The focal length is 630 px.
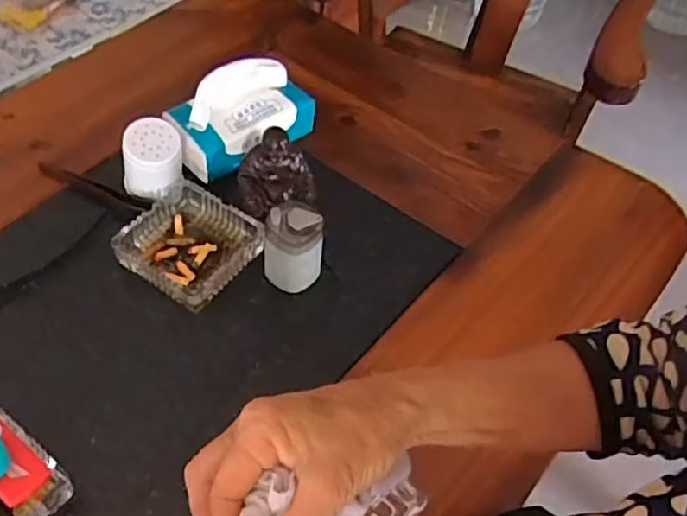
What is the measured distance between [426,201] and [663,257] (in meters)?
0.263

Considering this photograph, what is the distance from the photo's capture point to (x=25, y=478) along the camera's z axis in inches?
18.64

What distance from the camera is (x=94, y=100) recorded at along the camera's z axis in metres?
0.830

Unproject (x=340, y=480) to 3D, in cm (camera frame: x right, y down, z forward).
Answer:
(-0.2, 10.3, 28.8)

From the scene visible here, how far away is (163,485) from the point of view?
517mm

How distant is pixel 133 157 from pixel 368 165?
0.276 m

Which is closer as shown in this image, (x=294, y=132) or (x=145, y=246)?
(x=145, y=246)

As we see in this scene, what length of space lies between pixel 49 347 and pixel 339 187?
362 millimetres

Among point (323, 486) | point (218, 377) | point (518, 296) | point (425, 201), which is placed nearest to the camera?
point (323, 486)

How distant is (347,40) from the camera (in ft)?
3.013

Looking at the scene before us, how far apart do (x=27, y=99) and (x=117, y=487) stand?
52.1 cm

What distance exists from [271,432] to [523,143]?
63.7 centimetres

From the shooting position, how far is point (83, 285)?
0.632 meters

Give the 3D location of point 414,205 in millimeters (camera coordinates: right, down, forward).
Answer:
(78, -59, 751)

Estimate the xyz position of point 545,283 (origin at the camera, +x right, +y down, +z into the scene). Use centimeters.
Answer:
(20.6, 2.8, 68.1)

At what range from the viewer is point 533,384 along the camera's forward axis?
351 mm

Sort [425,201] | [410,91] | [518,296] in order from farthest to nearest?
1. [410,91]
2. [425,201]
3. [518,296]

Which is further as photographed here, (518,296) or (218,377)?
(518,296)

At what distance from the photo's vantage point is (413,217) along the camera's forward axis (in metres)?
0.744

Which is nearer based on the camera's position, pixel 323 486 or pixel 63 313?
pixel 323 486

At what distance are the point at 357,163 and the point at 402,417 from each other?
498mm

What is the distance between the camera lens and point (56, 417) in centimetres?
55.1

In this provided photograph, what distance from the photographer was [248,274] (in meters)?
0.653
